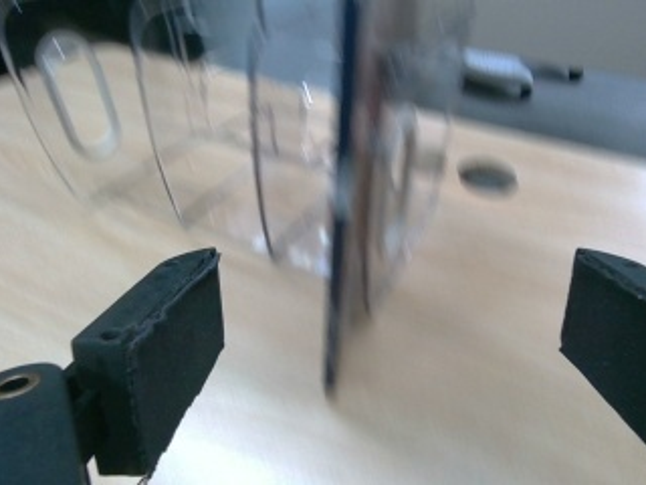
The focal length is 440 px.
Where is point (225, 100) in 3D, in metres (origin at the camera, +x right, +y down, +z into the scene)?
(-0.103, -0.151, 0.471)

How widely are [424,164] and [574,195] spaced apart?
151 millimetres

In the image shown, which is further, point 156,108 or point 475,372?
point 156,108

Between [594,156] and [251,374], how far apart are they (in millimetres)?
351

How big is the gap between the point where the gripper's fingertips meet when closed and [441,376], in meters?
0.138

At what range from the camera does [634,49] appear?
3.612 feet

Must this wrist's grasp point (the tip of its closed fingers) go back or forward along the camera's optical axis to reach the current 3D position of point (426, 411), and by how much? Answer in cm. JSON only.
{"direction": "forward", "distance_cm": 10.1}

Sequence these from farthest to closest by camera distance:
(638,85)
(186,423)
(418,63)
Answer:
(638,85), (186,423), (418,63)

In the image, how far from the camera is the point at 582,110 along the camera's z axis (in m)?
1.656

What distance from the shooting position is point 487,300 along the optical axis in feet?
0.861

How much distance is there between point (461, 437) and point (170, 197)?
0.262 meters

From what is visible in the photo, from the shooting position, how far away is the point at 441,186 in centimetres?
35.1

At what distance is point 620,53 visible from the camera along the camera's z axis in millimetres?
1123

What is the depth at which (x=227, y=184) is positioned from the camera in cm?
36.4

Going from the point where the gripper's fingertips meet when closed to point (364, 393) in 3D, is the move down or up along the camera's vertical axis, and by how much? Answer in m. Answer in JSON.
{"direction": "down", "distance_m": 0.068}

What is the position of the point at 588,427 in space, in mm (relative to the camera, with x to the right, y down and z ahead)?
(128, 89, 201)

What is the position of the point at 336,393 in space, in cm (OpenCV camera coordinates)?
(0.7, 7.7, 22.3)

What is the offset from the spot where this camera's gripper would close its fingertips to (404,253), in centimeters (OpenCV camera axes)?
(3.8, -0.1, 18.0)

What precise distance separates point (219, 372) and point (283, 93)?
0.519 feet

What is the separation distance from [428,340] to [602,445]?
95mm

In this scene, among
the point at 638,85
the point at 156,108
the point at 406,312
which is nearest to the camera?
the point at 406,312

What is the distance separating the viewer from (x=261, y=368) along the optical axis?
23.5cm

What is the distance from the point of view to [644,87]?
1.789m

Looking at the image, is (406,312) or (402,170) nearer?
(402,170)

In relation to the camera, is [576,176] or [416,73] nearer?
[416,73]

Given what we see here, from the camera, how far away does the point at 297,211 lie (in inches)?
13.18

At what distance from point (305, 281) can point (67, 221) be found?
0.190m
